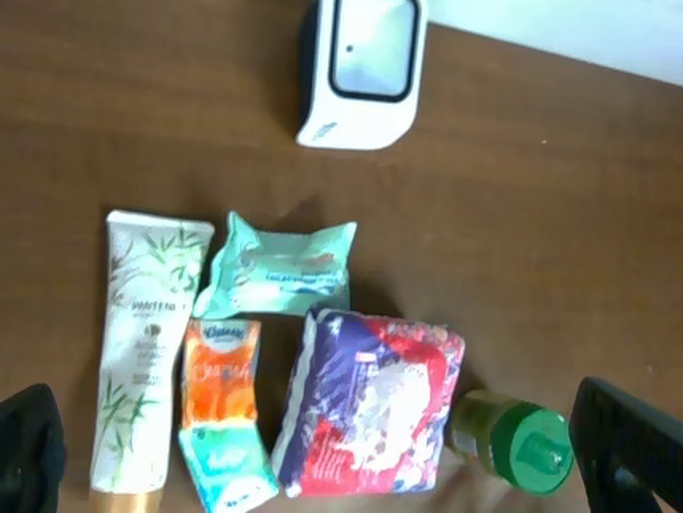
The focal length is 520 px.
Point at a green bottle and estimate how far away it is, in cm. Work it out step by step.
Pixel: (507, 434)
Opposite edges: (498, 474), (527, 402)
Size in the image = sqrt((527 - 498)^2 + (474 - 402)^2) = 78 px
Actual size ≈ 6.1 cm
Distance from the camera = focal length * actual size / size in the image = 520 * 6.1 / 78 = 40.7 cm
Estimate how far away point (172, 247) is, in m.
0.380
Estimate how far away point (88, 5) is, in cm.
39.8
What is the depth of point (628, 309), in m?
0.569
